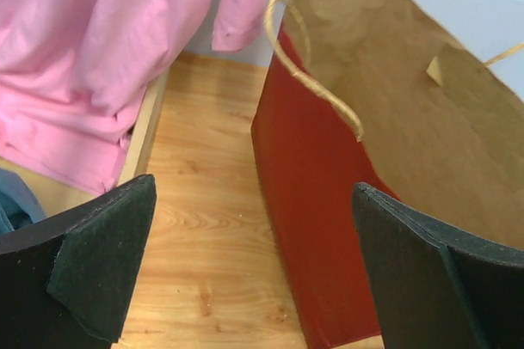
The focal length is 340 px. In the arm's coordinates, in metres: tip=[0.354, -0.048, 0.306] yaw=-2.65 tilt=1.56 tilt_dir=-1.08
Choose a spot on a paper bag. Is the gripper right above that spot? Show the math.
Paper bag: pixel (375, 99)
Spot straight below the gripper: (190, 322)
Error right in the picture ≈ 0.186 m
Error up in the picture ≈ 0.241 m
Picture right, in the arm's axes = (cos(yaw), sin(yaw)) = (cos(-2.65), sin(-2.65)) = (-0.882, -0.472)
Picture up, in the arm's axes = (-sin(yaw), cos(yaw)) = (0.472, -0.882)
Move = error right * picture right + error up * picture up = 0.186 * (-0.882, -0.472) + 0.241 * (0.472, -0.882) = (-0.050, -0.300) m
New position = tip + move = (0.354, -0.048) + (-0.050, -0.300) = (0.304, -0.348) m
Length of the move = sqrt((-0.050)^2 + (-0.300)^2) = 0.304 m
Lined up (within 0.02 m)? 0.304 >= 0.02, so no
